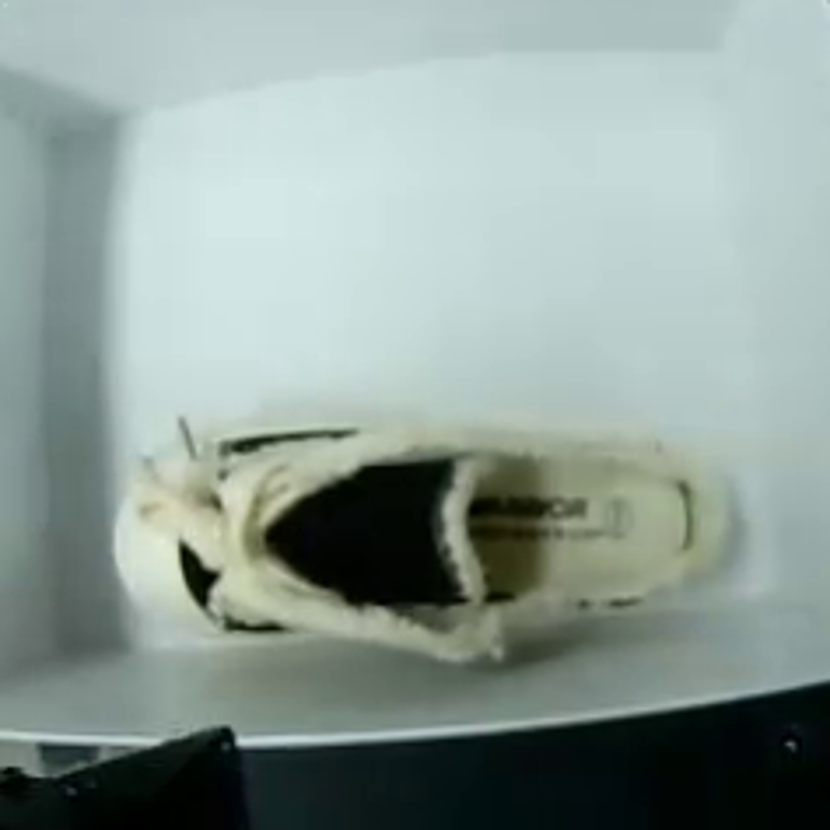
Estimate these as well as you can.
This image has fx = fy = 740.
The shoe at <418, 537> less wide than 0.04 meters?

No

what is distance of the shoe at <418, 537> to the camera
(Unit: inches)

11.0

